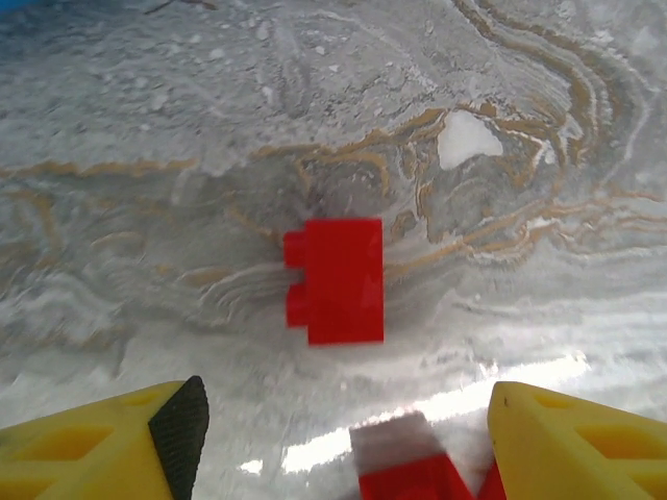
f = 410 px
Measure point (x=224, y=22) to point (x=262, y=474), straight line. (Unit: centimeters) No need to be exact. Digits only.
14
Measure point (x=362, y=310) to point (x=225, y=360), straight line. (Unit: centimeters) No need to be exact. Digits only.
6
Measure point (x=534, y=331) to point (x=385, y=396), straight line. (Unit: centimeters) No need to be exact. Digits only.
6
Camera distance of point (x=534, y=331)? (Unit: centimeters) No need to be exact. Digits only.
14
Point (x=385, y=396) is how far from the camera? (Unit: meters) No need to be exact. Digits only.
0.14
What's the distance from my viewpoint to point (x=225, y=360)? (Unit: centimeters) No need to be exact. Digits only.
13
